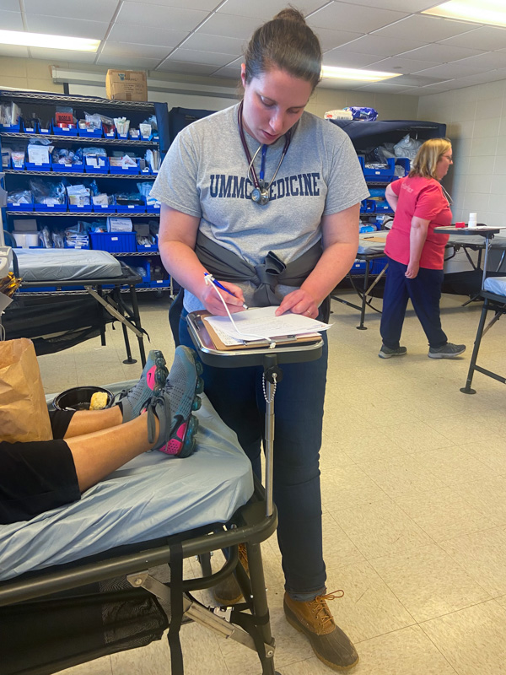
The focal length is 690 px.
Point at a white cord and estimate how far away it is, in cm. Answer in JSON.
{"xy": [224, 304], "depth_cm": 151.4}
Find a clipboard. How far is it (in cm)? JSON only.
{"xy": [222, 347], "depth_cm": 136.4}
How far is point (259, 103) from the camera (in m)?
1.576
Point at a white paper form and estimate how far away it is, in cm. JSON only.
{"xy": [265, 324], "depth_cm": 149.7}
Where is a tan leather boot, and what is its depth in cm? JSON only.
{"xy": [321, 630], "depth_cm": 184.5}
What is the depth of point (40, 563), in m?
1.374
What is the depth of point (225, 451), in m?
1.602
